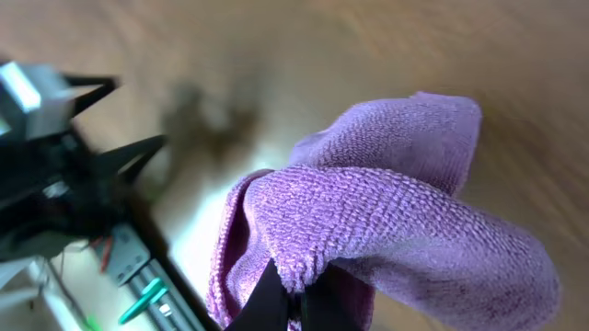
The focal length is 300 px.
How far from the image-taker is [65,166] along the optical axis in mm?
260

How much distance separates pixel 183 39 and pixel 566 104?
0.48 metres

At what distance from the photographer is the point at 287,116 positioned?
0.39 metres

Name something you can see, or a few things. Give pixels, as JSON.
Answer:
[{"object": "cloth", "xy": [386, 211]}]

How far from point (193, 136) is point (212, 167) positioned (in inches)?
2.07

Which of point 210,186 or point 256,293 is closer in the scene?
point 256,293

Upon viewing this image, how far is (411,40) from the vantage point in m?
0.36

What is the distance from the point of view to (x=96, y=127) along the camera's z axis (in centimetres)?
45.3

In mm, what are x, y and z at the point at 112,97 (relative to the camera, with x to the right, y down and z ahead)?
(-272, -102, 450)

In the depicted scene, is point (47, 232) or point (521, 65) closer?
point (47, 232)

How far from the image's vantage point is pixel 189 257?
404 millimetres

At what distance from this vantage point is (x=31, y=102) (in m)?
0.21

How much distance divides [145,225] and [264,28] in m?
0.32

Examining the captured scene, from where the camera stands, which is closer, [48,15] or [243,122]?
[243,122]

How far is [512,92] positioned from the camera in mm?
329

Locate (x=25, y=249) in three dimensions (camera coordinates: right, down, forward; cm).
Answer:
(-26.0, 8.3, 28.8)

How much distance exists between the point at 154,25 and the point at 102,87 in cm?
17.0

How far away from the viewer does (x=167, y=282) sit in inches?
15.24
